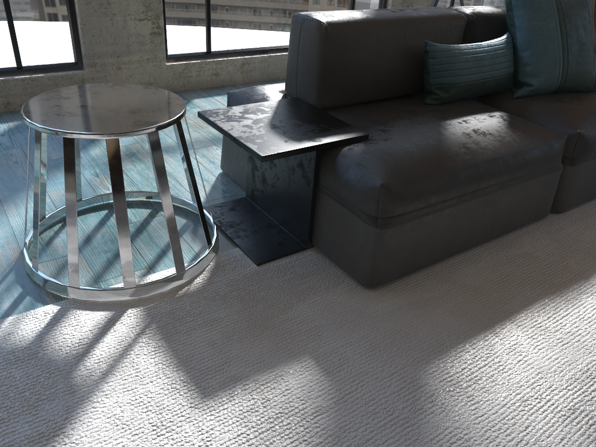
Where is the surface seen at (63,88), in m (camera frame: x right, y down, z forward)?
(-0.72, -0.42, 1.59)

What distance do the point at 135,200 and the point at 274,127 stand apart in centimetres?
67

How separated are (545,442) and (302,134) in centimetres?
106

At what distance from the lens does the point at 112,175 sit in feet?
4.48

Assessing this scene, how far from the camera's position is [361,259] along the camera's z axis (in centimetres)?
157

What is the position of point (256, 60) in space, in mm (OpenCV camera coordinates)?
(-275, -1076, 3414)

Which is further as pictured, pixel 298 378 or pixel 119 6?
pixel 119 6

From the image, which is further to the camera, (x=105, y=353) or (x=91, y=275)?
(x=91, y=275)

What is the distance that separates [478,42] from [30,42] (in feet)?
7.31

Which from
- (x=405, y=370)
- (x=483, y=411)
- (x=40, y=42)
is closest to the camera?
(x=483, y=411)

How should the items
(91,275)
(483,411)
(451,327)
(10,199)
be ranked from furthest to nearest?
(10,199)
(91,275)
(451,327)
(483,411)

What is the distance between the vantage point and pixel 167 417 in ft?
3.79

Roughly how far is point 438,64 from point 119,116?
1221 mm

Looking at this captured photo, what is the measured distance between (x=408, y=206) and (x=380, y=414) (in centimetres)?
60

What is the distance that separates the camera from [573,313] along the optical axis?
5.16ft

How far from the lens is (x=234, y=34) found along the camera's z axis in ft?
10.9

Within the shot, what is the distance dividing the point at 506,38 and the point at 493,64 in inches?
8.3

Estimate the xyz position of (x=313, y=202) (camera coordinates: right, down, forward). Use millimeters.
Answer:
(50, -67, 1685)

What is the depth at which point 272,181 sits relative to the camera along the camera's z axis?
1.85 meters

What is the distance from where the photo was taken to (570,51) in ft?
7.20

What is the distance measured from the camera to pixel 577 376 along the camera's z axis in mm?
1351

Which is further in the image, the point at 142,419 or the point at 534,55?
the point at 534,55

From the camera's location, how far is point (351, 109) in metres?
1.97
